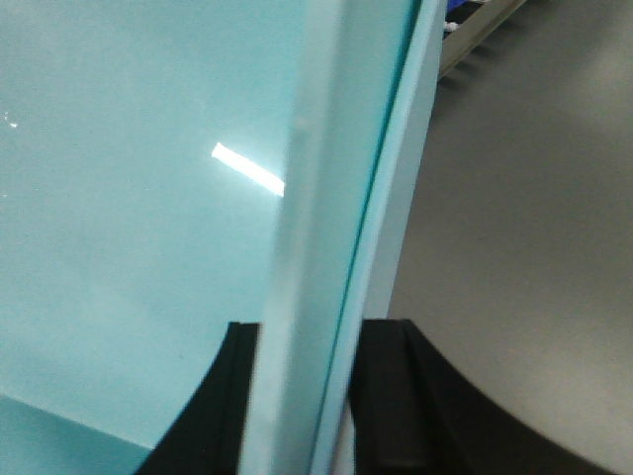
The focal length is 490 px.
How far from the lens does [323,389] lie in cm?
9.4

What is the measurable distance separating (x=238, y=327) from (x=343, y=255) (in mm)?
29

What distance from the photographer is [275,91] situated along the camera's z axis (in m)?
0.20

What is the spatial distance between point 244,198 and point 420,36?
4.33 inches

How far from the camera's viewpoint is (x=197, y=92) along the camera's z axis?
198 mm

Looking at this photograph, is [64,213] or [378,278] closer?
[378,278]

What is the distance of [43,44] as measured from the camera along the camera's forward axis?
202 mm

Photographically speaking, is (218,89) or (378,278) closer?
(378,278)

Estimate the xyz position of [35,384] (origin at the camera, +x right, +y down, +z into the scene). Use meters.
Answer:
(-0.123, 0.072, 0.215)

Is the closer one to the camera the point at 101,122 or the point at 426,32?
the point at 426,32

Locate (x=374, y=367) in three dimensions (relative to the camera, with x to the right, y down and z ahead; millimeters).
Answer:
(11, 28, 94)

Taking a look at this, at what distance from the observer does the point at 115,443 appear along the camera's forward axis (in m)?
0.22

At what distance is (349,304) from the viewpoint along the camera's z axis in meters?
0.10

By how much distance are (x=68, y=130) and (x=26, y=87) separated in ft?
0.08

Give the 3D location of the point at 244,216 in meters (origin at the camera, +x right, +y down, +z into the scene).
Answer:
(-0.030, -0.002, 0.202)

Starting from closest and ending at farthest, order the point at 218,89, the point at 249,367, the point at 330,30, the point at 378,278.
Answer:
1. the point at 330,30
2. the point at 249,367
3. the point at 378,278
4. the point at 218,89

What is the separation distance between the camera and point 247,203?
7.96 inches

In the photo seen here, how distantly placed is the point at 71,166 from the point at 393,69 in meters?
0.16

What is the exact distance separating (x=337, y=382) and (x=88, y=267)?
154 millimetres

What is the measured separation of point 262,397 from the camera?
0.264ft

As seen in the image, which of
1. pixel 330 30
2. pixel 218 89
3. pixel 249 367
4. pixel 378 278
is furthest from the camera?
pixel 218 89

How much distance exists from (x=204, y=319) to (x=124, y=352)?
3.9cm

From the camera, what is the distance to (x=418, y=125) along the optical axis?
0.570ft
